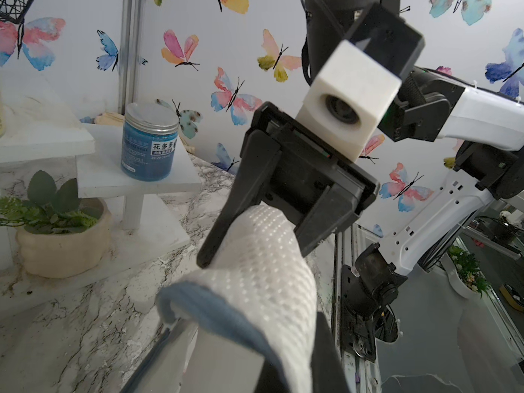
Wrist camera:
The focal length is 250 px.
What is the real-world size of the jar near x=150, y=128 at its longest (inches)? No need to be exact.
around 4 inches

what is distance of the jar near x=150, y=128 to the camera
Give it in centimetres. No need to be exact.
around 32 centimetres

